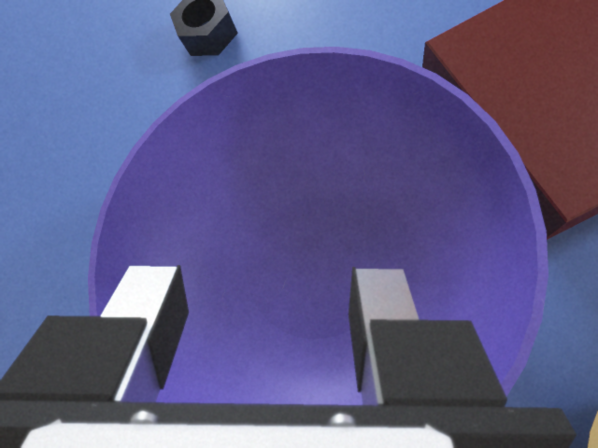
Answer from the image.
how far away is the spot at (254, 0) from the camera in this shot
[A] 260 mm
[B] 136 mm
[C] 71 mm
[A]
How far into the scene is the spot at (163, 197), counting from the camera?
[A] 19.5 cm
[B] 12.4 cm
[A]
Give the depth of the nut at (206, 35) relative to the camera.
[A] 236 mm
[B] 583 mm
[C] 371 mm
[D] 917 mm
[A]
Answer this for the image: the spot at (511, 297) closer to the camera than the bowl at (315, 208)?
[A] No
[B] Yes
[B]
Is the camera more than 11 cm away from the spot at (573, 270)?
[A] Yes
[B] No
[A]
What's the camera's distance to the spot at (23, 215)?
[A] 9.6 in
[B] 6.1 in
[A]
